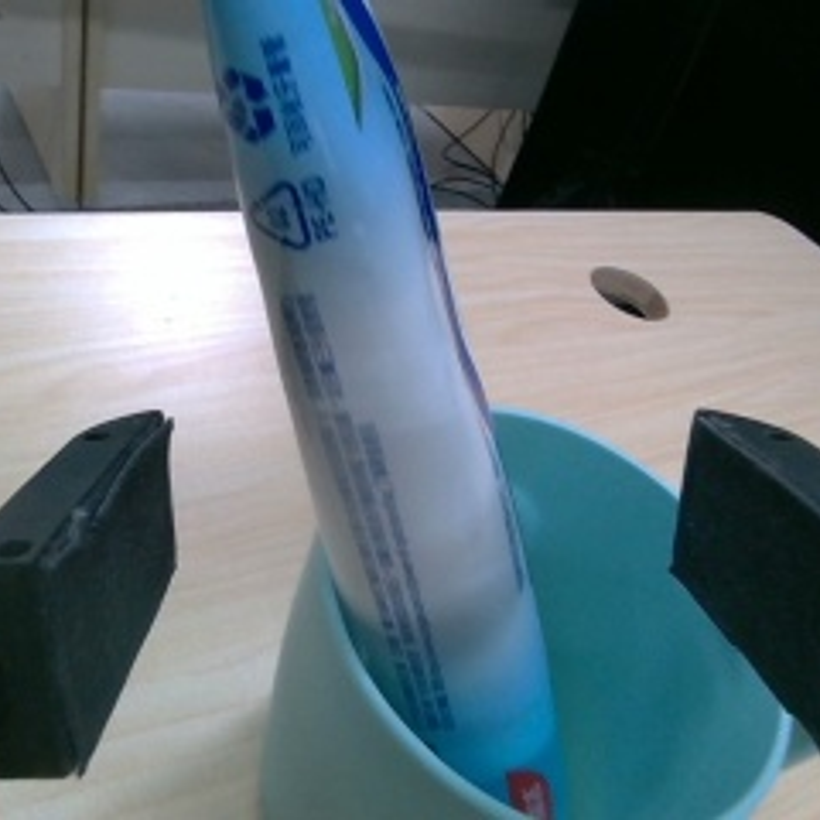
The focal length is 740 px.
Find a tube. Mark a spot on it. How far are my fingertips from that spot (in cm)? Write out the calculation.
Where the fingertips would meet: pixel (416, 459), depth ≈ 11.4 cm
Tube: pixel (380, 377), depth ≈ 8.9 cm
Forward = object depth − fingertip depth = 8.9 − 11.4 = -2.5 cm
Right of the fingertips ≈ -0.6 cm
Down from the fingertips ≈ -1.1 cm
Total distance = √(forward² + right² + down²) = √((-2.5)² + (-0.6)² + (-1.1)²) = 2.8 cm
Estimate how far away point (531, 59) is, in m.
1.79
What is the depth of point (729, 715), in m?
0.14
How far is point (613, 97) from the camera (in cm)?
135.6
